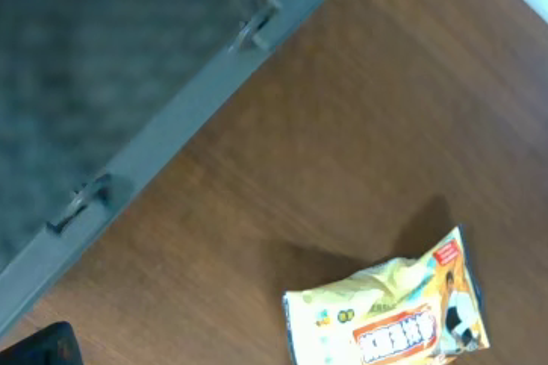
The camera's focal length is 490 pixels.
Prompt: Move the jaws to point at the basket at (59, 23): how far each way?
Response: 23.4 cm to the left and 0.2 cm up, then it's aligned.

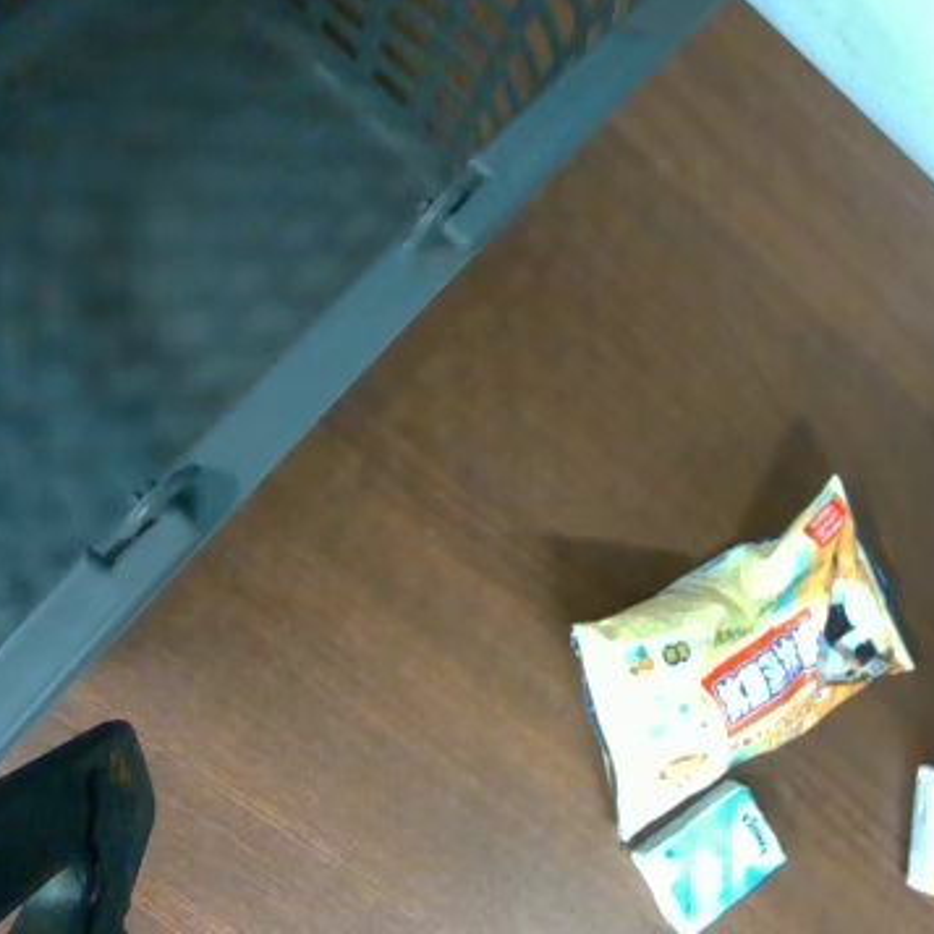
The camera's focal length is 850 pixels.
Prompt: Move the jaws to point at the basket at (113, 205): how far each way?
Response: 23.2 cm to the left and 0.3 cm up, then it's aligned.

